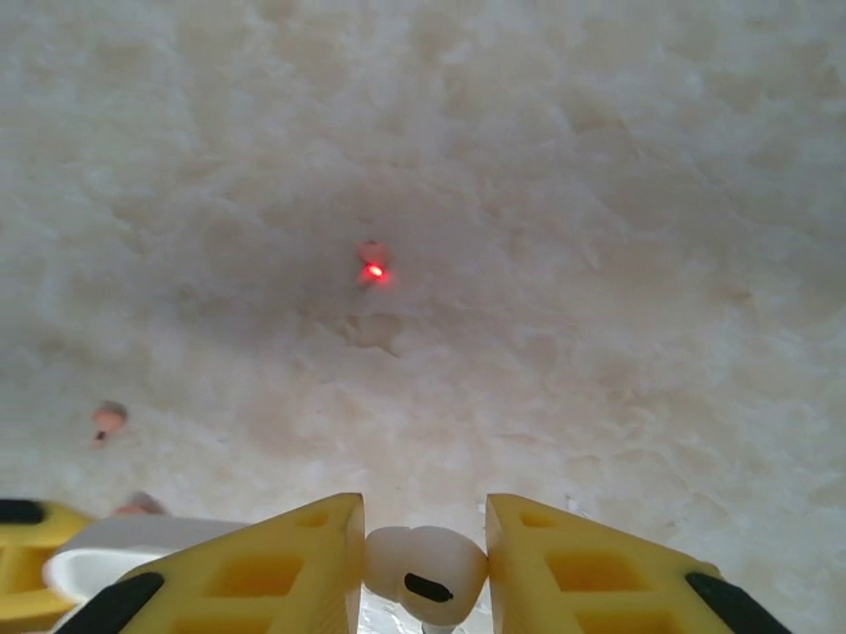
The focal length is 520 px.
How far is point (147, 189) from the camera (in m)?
0.400
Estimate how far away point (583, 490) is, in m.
0.296
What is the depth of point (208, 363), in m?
0.361
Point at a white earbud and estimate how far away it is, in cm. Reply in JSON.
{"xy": [427, 568], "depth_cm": 8.8}
